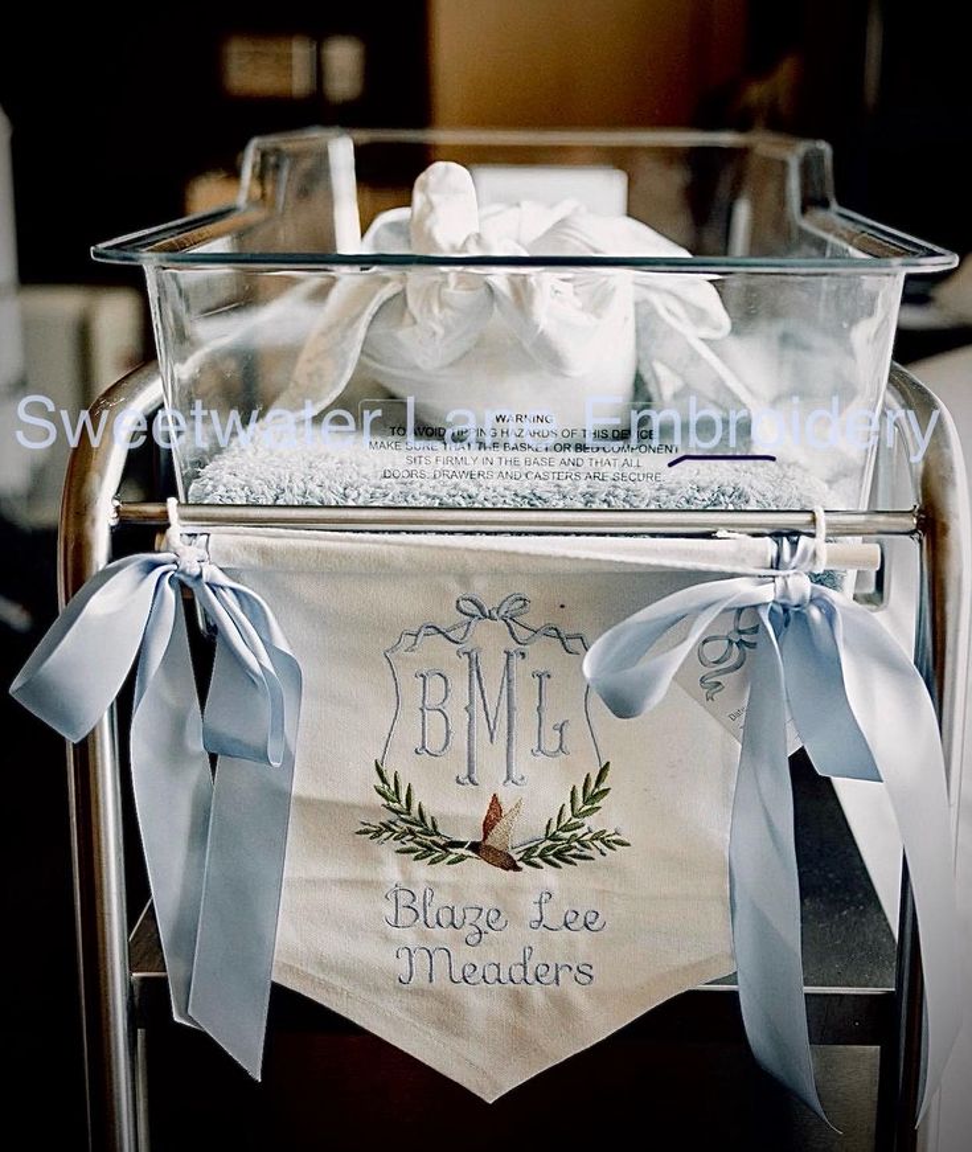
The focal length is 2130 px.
Operator: Compare the real-world size of the blue ribbon bow at 839,738 and the metal bar at 512,523. Which is larger?
Robot: metal bar
Operator: So how far away from us is the clear acrylic bassinet at 530,320 in this picture (meters)? Digits only.
Robot: 1.042
Operator: Find the distance between the blue ribbon bow at 839,738 and the camera. Give it in meters. Digits only.
Robot: 1.052
Operator: How long is the blue satin ribbon at 177,777, measured along its longest visible side (meters)? Digits only.
Robot: 0.268
Operator: So how far away from us is the metal bar at 512,523 in this picture (meters)? Digits only.
Robot: 1.026
Operator: Depth of the blue satin ribbon at 177,777 from the viewer (meters)? Digits only.
Robot: 1.083
